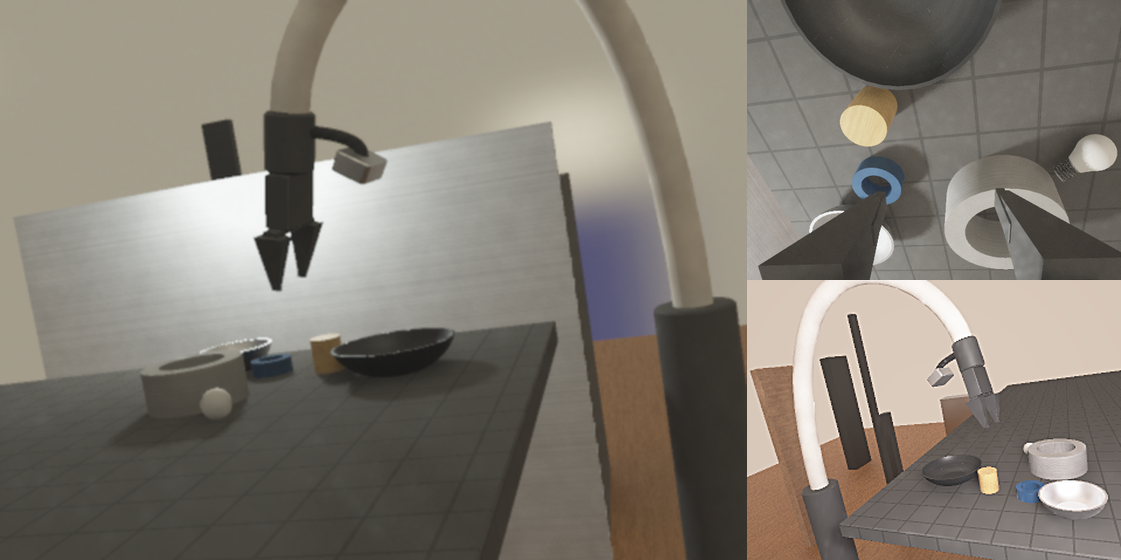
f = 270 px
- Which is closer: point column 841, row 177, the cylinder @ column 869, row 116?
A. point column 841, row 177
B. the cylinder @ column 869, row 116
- B
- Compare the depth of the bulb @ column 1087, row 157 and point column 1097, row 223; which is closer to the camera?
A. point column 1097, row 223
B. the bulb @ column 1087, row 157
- B
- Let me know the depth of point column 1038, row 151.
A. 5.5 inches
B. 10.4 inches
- B
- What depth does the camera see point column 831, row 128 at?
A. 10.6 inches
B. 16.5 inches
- A
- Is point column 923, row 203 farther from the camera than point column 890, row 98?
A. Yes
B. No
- A
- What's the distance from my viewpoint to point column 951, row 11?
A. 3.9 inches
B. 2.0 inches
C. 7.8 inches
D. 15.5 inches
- C
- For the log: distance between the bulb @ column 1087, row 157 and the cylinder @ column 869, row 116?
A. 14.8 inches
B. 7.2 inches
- B
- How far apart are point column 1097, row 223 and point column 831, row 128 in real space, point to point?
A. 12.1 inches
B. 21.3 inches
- A
